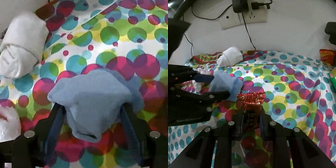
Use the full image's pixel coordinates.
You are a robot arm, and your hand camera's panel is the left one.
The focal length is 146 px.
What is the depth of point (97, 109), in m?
0.10
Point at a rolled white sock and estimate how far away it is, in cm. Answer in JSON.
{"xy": [23, 45], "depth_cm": 13.7}
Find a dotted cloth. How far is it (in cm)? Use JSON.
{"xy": [142, 26], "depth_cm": 17.3}
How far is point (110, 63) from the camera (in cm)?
15.8
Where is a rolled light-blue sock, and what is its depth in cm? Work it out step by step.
Position in the image: (94, 90)
Edges: (78, 75), (114, 123)
Apparent span = √((114 - 78)² + (123 - 75)²) = 60 px
Actual span ≈ 4.8 cm
Depth = focal length · actual span / apparent span = 146 · 4.8 / 60 = 11.7 cm
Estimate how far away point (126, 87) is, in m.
0.11
